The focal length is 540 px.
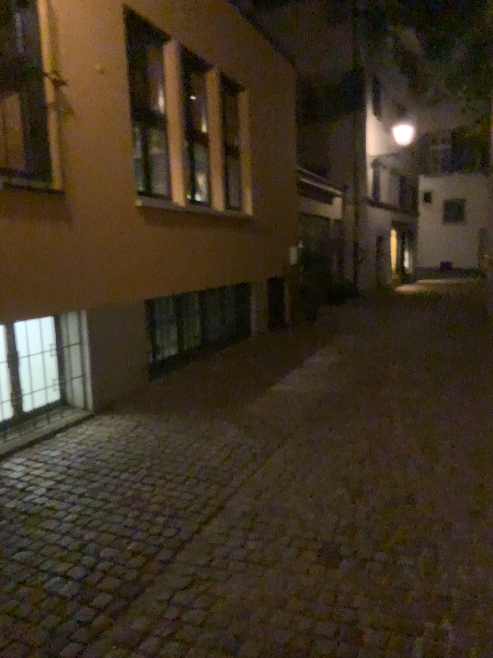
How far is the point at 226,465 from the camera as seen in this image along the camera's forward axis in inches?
155

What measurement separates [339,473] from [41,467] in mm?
2152

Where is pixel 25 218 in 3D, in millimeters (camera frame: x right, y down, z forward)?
(-1778, -835, 4344)

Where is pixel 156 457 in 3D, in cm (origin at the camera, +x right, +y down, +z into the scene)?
(-68, 103, 409)

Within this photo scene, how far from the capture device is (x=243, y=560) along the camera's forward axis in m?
2.73

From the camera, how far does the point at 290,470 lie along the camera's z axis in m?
3.82

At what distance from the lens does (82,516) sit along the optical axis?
3236 mm

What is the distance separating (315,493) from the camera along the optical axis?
3434 mm

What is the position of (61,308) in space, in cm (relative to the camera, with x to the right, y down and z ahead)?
(-164, -12, 480)

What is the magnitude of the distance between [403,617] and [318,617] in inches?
13.8

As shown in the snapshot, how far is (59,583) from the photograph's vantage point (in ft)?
8.57

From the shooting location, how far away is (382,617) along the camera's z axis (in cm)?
225

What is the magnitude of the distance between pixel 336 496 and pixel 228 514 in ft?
2.28

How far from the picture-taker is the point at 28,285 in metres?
4.41

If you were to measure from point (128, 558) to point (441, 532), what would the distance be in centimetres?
167

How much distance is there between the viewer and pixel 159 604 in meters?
2.45
